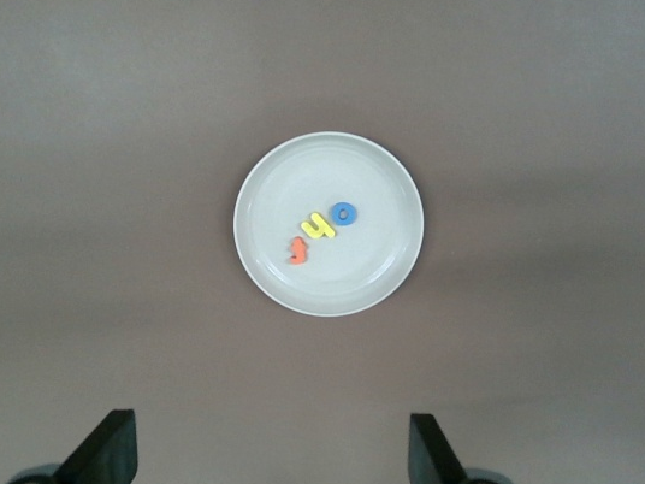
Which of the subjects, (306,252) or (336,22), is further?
(306,252)

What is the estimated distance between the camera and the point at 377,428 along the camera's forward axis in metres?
0.584

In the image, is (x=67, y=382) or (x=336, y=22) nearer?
(x=336, y=22)

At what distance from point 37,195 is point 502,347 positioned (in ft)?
1.834

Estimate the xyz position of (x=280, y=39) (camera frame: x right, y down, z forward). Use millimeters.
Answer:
(-41, -199, 460)

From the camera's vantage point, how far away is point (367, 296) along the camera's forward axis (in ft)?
1.708

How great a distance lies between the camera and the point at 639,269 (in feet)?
1.705

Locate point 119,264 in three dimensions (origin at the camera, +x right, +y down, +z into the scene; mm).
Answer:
(-234, 26, 528)

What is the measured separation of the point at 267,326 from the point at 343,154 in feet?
0.717

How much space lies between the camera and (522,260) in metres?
0.520

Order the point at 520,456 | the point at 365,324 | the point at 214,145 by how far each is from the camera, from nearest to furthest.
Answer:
the point at 214,145 → the point at 365,324 → the point at 520,456

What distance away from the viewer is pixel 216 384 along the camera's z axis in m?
0.571

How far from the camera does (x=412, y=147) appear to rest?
0.488 metres

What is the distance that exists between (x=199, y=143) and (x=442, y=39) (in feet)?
0.870

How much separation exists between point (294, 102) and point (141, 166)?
0.584 ft

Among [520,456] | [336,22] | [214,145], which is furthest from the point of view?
[520,456]

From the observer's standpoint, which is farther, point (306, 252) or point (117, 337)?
point (117, 337)

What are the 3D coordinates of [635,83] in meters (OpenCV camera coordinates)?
(0.308, -0.155, 0.467)

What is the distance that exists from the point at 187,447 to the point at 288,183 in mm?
376

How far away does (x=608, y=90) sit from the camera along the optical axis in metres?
0.470

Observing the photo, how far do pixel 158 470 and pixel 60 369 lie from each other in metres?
0.188

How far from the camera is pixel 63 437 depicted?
23.54 inches

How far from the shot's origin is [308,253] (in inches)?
20.34
